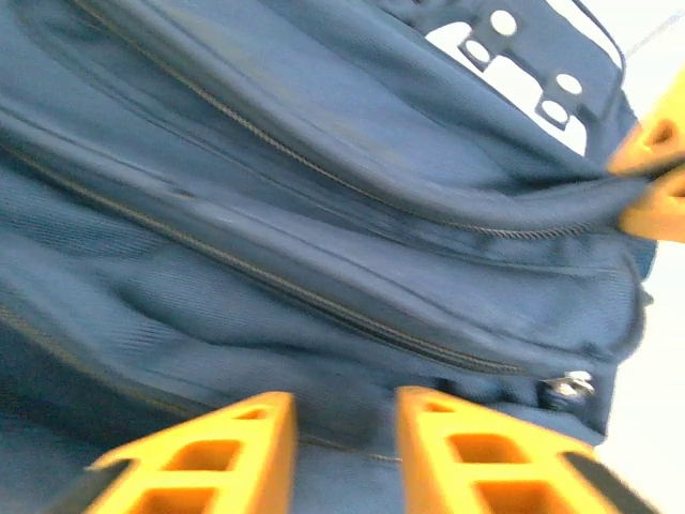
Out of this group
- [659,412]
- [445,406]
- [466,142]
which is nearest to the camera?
[445,406]

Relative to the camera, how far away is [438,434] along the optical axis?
0.228ft

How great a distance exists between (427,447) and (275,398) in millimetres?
33

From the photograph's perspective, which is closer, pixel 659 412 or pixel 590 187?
pixel 590 187

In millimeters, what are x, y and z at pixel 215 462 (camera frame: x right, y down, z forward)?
(-22, 37, 74)

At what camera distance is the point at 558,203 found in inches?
3.89

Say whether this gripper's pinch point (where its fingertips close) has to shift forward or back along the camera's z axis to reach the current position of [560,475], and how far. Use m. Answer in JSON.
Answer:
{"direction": "back", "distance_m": 0.037}

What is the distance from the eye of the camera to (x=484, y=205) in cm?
9.4

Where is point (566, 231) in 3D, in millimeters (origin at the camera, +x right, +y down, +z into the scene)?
(55, -5, 100)

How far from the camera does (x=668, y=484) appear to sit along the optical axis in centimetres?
26.5

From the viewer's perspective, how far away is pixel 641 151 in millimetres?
104

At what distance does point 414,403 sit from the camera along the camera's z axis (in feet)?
0.265

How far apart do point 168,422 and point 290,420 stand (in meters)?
0.033

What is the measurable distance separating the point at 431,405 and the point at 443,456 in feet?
0.062

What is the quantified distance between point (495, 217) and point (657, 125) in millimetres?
50

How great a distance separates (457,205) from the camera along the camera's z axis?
0.093 m

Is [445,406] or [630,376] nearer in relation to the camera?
[445,406]

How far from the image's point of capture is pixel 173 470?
64 millimetres

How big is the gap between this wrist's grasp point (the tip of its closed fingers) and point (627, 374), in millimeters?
288

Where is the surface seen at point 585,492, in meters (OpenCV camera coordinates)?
(0.032, 0.031, 0.054)

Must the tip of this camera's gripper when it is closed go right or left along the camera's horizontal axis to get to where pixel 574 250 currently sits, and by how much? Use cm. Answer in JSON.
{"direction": "right", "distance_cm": 5.9}

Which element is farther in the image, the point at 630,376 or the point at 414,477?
the point at 630,376

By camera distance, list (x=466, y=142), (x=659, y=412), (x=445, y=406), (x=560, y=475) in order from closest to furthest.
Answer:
1. (x=560, y=475)
2. (x=445, y=406)
3. (x=466, y=142)
4. (x=659, y=412)

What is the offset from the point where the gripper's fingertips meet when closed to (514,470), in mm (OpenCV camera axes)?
(24, -3, -35)

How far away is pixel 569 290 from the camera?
104 millimetres

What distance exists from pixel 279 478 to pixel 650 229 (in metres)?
0.107

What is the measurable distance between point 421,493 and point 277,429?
0.087ft
